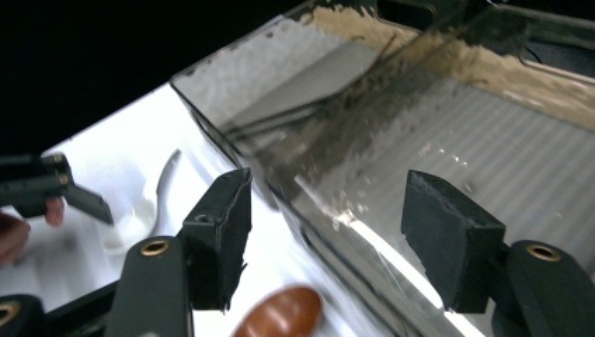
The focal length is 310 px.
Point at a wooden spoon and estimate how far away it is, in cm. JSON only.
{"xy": [285, 315], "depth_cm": 19.8}
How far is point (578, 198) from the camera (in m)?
0.217
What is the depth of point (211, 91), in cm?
33.7
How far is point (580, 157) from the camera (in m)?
0.236
